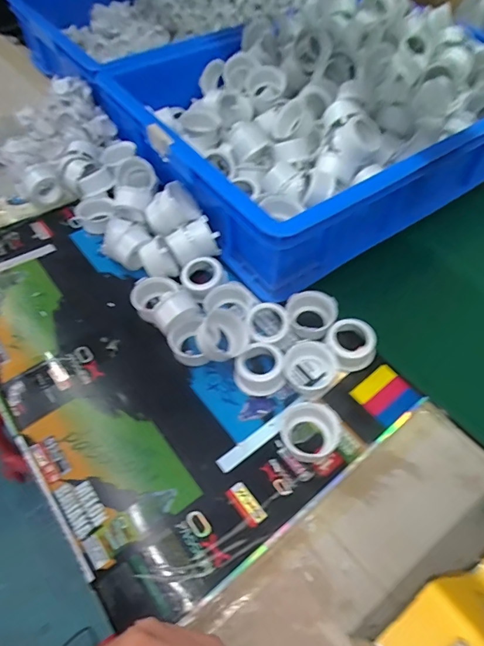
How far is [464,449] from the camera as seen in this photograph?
15.95 inches

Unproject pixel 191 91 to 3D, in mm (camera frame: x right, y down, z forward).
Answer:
(-84, -383, 697)

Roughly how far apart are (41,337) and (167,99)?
17.09 inches

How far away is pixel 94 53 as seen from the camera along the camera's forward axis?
2.839ft

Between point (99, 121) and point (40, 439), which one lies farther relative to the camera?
point (99, 121)

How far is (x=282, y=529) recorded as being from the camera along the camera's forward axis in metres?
0.368

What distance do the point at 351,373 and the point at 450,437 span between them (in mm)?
113

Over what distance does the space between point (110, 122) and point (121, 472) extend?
525 millimetres

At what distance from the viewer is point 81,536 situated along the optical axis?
1.175ft

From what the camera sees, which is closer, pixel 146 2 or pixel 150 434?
pixel 150 434

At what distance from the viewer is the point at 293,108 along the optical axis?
0.552 meters

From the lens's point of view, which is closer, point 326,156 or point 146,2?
point 326,156

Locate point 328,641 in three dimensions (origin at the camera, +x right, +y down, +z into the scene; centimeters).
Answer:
(6.6, 24.4, 32.2)

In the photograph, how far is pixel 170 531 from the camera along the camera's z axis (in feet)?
1.183

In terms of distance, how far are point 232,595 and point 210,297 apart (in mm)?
295

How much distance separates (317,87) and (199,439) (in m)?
0.468

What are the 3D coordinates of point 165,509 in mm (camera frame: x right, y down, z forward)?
(-68, 165, 371)

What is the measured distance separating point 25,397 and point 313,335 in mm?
308

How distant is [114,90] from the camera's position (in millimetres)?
597

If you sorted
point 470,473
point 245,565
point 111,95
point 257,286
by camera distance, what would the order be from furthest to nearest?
point 111,95 → point 257,286 → point 470,473 → point 245,565

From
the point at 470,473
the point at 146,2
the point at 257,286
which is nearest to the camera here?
the point at 470,473

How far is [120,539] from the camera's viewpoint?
0.357 meters

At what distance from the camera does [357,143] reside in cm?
49.6
